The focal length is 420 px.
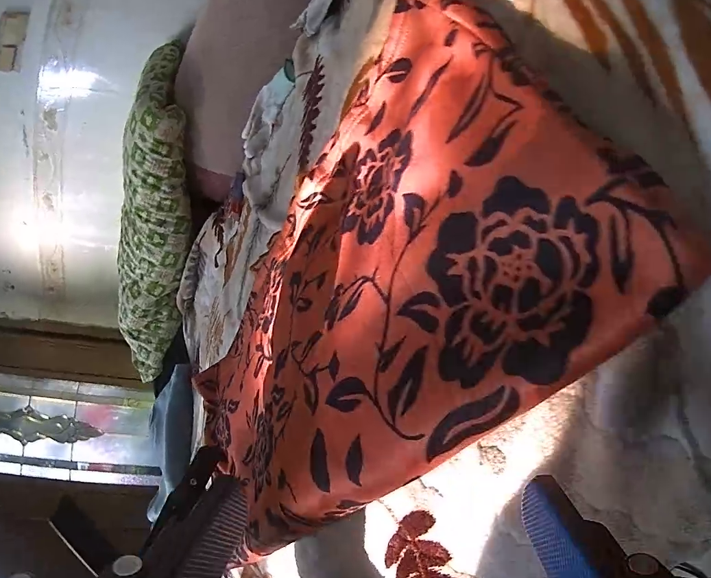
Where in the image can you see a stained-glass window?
(9, 428)

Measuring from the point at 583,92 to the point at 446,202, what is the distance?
2.75 inches

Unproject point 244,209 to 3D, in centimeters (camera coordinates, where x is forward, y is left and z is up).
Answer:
(66.6, 18.0, 13.3)

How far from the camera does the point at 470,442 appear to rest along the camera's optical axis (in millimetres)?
138

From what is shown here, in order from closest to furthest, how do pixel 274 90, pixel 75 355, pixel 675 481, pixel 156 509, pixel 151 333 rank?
pixel 675 481, pixel 274 90, pixel 156 509, pixel 151 333, pixel 75 355

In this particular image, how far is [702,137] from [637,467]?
101mm

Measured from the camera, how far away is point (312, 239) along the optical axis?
0.981 ft

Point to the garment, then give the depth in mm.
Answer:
(440,261), 153 mm

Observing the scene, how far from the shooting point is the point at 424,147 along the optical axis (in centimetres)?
18.0

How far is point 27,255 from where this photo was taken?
3.722ft

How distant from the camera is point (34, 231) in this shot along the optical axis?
107.8 centimetres

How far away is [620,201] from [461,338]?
7.1 cm

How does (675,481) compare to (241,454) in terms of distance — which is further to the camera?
(241,454)

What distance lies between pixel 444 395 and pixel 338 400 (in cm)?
7.1

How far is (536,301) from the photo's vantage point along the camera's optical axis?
11.8 centimetres

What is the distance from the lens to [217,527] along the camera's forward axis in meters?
0.083

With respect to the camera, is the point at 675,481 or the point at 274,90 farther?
the point at 274,90

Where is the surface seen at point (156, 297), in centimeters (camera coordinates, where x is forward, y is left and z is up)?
(84.2, 42.9, -0.5)

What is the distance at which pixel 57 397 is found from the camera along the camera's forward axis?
45.76 inches
